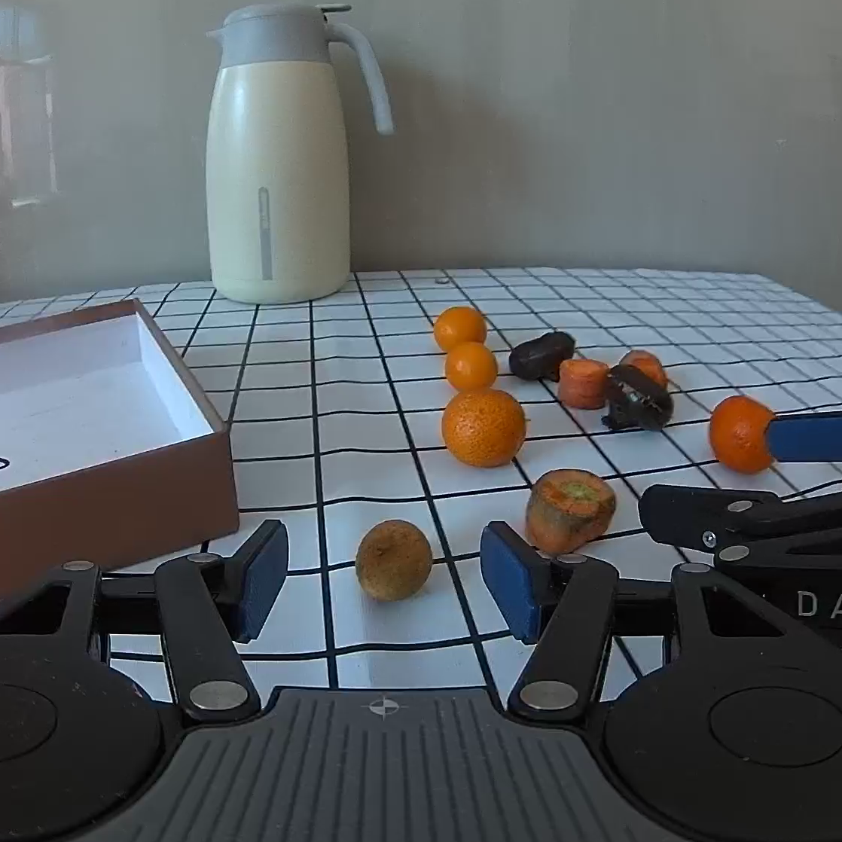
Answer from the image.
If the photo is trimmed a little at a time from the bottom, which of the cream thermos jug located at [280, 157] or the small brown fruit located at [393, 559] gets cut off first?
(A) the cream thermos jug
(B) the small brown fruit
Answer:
B
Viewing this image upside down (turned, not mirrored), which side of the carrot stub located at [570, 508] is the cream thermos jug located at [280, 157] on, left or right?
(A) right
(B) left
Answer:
A
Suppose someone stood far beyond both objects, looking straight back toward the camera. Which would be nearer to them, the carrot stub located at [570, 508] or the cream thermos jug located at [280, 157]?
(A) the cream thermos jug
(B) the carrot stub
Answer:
A
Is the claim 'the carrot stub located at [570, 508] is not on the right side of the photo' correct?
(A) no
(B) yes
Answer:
A
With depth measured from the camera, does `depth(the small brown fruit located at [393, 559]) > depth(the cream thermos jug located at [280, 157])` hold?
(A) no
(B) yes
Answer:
A
